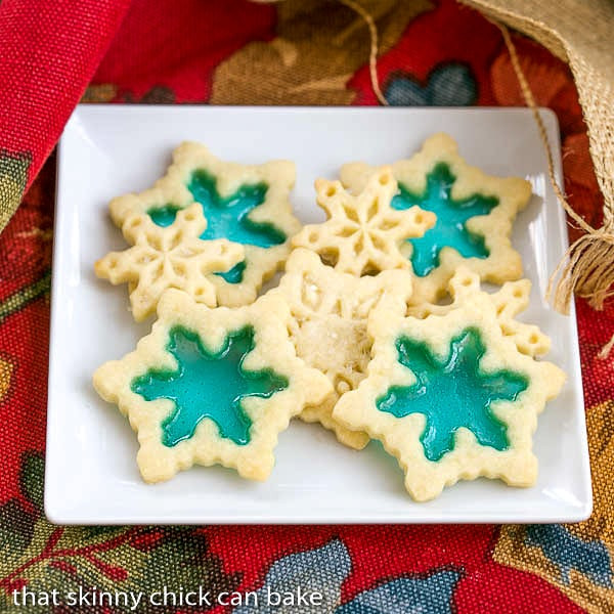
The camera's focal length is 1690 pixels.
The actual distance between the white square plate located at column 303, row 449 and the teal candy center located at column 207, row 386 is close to 4.0cm.
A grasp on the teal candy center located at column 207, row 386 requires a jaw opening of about 5.2cm.
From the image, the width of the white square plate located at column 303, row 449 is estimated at 18.8cm.
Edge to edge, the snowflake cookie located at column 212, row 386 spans 7.0cm.
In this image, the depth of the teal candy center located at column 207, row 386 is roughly 58.5cm.
